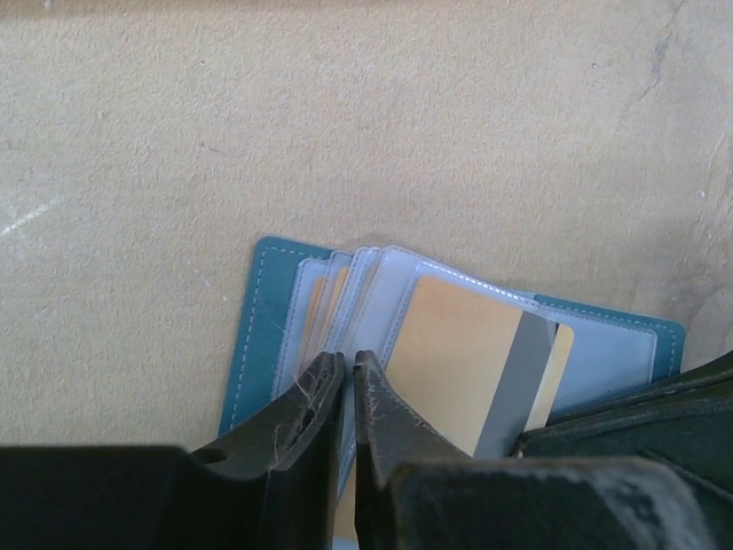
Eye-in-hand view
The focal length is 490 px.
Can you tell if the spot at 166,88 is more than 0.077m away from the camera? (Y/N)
Y
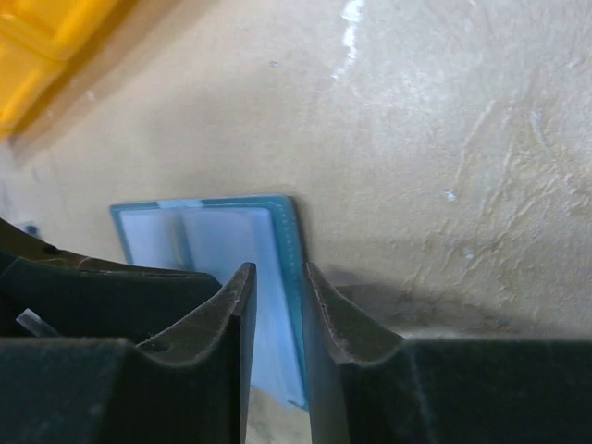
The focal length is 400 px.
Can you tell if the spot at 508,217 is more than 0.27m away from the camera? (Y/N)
N
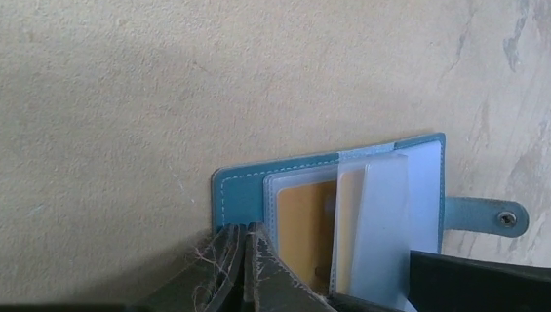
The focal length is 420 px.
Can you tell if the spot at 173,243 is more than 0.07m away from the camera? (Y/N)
Y
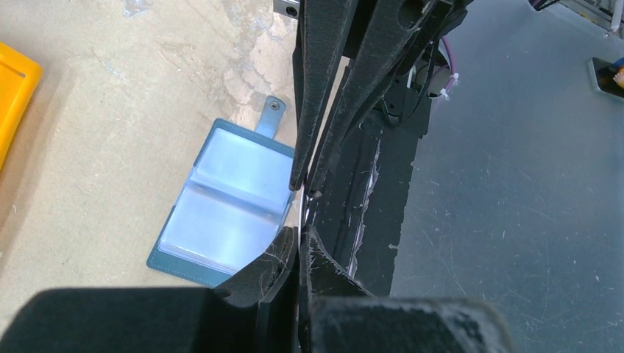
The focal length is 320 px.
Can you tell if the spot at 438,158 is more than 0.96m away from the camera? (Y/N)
N
